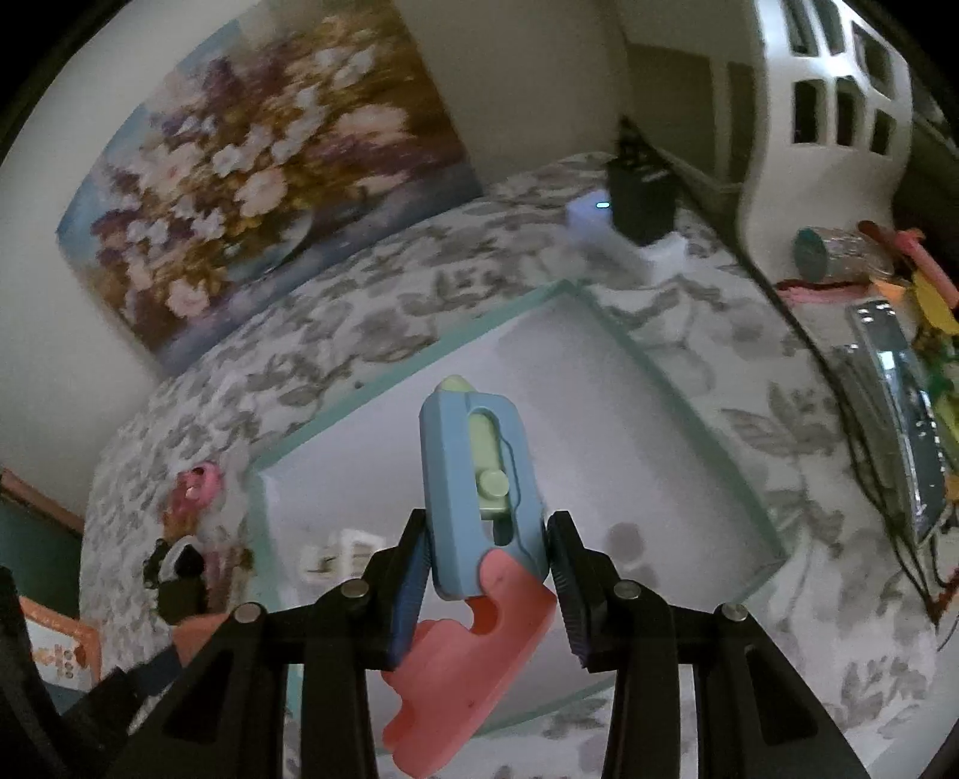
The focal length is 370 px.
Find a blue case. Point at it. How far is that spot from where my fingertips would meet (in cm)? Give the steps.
Where the fingertips would meet: at (489, 523), depth ≈ 12.9 cm
Blue case: at (457, 537), depth ≈ 10.6 cm
Forward = object depth - fingertip depth = 10.6 - 12.9 = -2.3 cm
Right of the fingertips ≈ -0.9 cm
Down from the fingertips ≈ -0.2 cm
Straight-line distance = √(forward² + right² + down²) = √((-2.3)² + (-0.9)² + (-0.2)²) = 2.5 cm
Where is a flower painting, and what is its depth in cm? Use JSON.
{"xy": [301, 136], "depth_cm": 28.9}
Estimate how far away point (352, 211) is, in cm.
38.1
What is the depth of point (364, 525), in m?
0.236
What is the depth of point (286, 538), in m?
0.251
